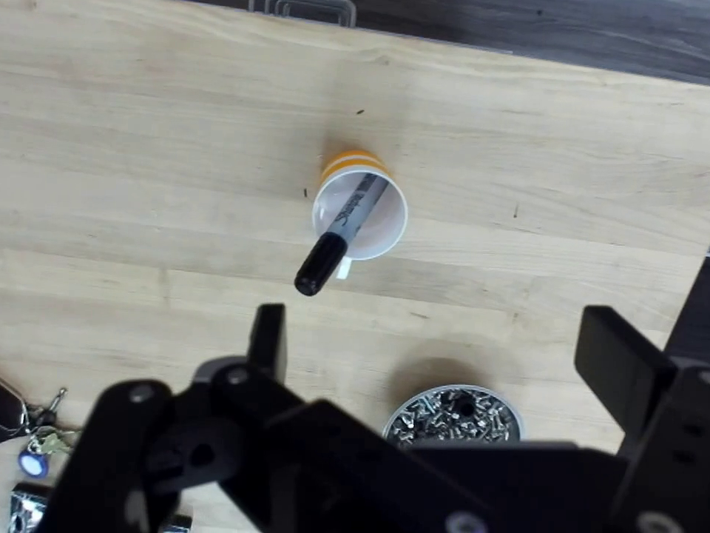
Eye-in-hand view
Of the two, the spot at pixel [165, 343] and the spot at pixel [103, 146], the one nearest the camera is the spot at pixel [103, 146].
Between the spot at pixel [71, 280] and the spot at pixel [268, 51], the one more in the foreground is the spot at pixel [268, 51].
For the spot at pixel [372, 200] versus the spot at pixel [615, 450], closer to the camera is the spot at pixel [372, 200].
The photo places the spot at pixel [431, 27] at a depth of 1286 mm.
Straight-line distance, the spot at pixel [372, 200] to the spot at pixel [103, 146]: 239 mm.
